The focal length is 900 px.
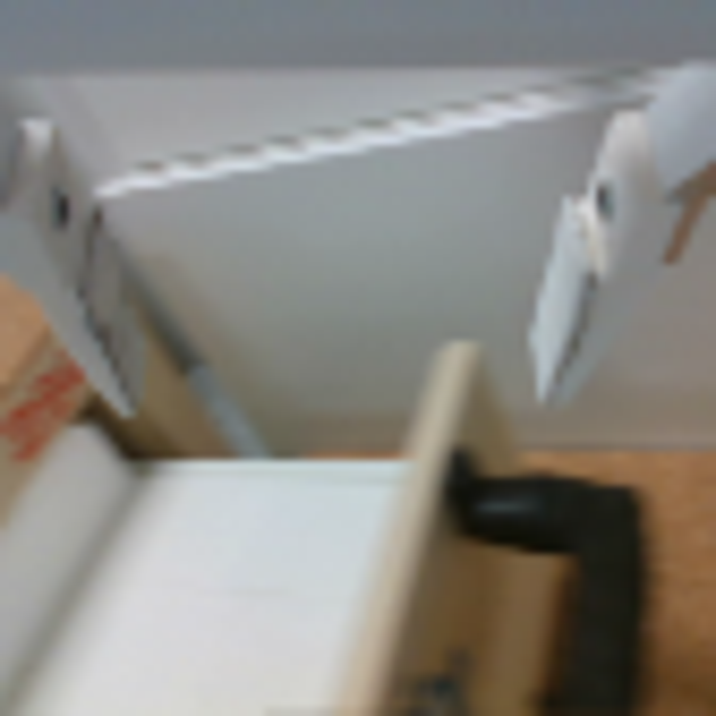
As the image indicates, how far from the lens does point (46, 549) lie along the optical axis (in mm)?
497

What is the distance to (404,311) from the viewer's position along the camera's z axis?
0.57 meters

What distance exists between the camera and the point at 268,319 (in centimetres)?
60.3

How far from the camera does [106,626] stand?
485 millimetres

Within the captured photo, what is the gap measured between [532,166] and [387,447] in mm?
266

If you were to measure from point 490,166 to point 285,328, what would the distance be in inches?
7.50

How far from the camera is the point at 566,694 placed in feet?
1.11

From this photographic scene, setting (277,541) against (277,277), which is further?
(277,277)

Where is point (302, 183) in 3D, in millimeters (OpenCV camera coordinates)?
(-37, -102, 520)

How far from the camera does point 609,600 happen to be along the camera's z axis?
35.2 centimetres

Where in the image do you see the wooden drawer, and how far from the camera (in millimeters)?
(259,575), 476 millimeters

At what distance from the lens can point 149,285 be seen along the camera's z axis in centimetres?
60.6

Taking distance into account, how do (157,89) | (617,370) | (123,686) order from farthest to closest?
(617,370)
(157,89)
(123,686)

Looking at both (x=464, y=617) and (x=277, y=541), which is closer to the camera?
(x=464, y=617)

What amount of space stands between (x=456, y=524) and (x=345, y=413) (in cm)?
26.7

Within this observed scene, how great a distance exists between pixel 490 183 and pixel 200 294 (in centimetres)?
21.5

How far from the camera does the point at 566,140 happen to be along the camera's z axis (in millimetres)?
464

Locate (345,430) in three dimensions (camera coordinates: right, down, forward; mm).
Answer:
(-16, 53, 671)
